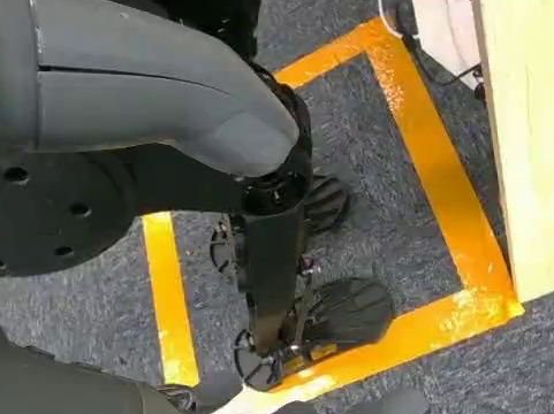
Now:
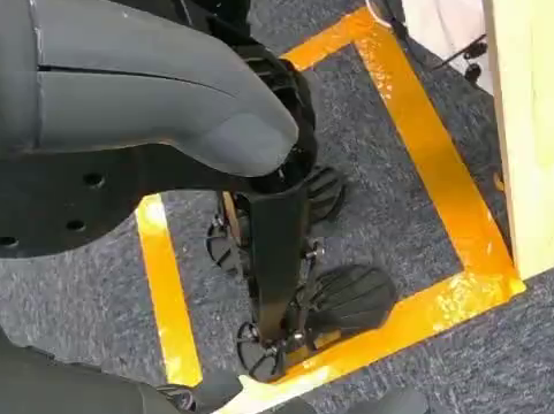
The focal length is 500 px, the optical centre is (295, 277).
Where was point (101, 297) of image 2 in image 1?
[105, 295]
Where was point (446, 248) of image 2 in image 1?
[447, 266]
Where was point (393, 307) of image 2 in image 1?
[391, 322]
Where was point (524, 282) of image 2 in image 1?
[522, 305]
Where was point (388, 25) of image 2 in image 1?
[399, 36]
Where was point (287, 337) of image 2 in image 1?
[283, 347]
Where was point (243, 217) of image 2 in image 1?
[239, 234]
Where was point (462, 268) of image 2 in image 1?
[462, 287]
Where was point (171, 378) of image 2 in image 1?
[169, 380]
